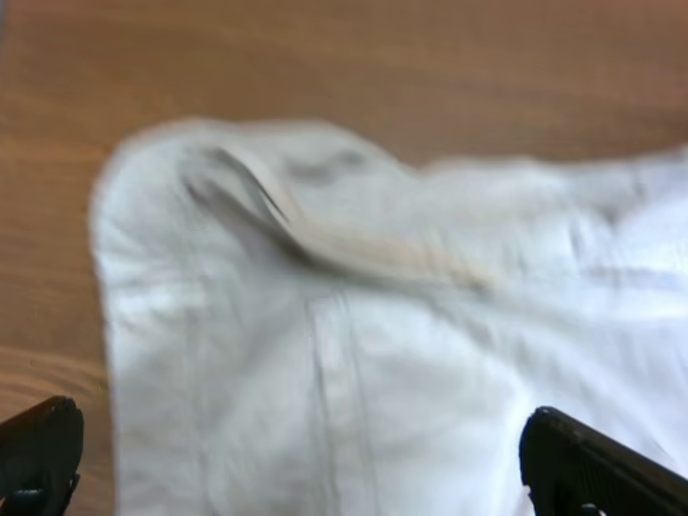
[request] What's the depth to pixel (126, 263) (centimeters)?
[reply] 25.4 centimeters
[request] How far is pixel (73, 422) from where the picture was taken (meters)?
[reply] 0.090 meters
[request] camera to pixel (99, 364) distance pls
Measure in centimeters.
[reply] 24.6 centimeters
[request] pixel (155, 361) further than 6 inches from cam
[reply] yes
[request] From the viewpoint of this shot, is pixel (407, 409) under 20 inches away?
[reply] yes
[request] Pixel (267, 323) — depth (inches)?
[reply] 10.4 inches
